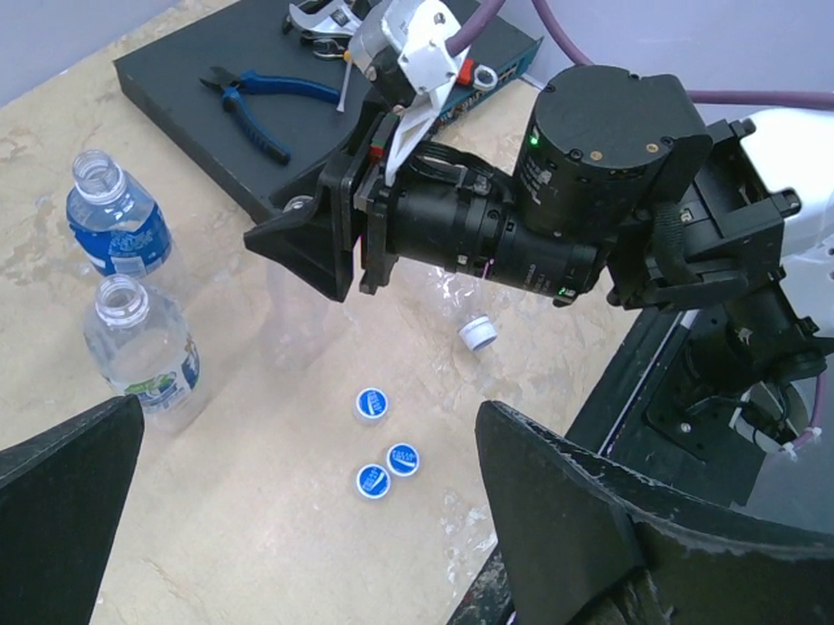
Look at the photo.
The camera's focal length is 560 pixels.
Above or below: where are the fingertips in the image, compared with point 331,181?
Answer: below
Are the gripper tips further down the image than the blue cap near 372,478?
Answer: no
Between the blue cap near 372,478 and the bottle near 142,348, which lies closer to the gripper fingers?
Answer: the bottle
